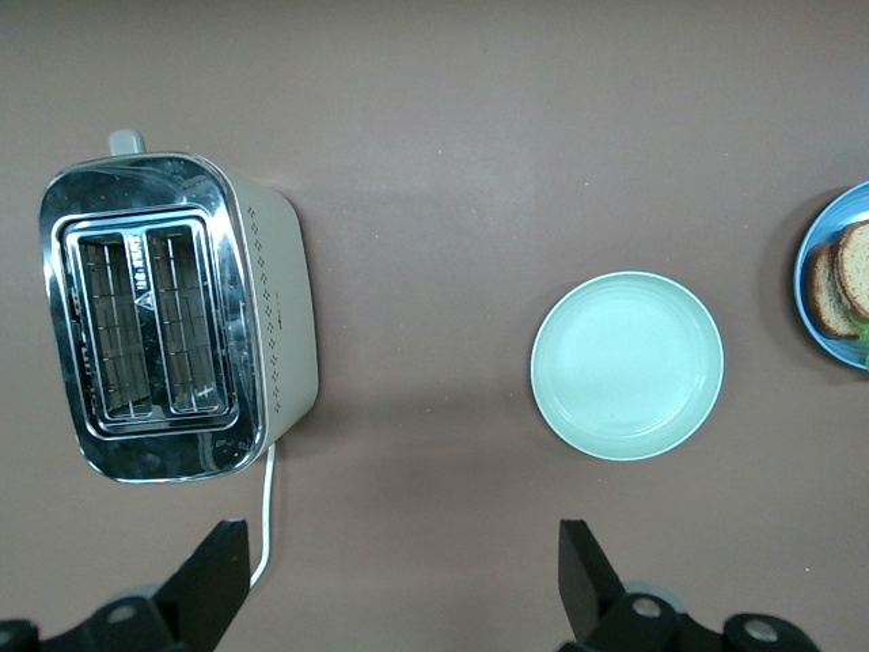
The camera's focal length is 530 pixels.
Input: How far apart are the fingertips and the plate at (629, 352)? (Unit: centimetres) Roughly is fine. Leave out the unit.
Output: 45
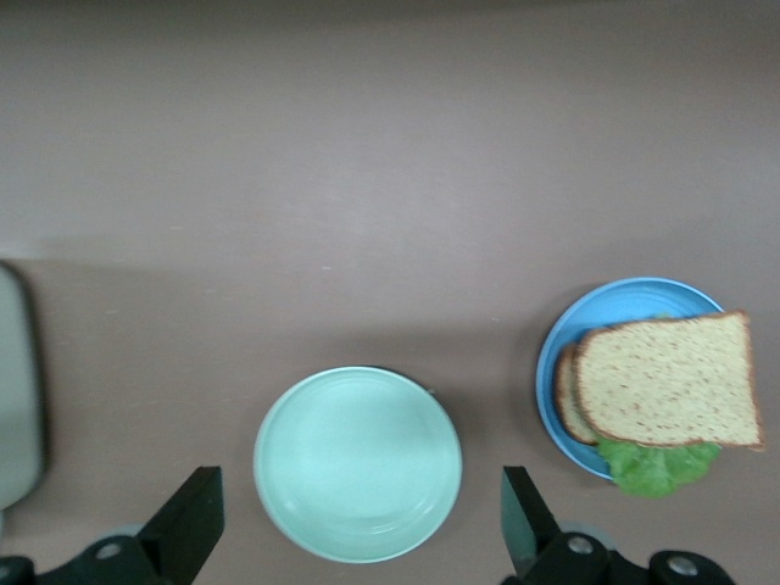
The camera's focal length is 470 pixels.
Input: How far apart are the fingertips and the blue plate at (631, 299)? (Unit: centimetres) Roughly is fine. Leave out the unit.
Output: 38
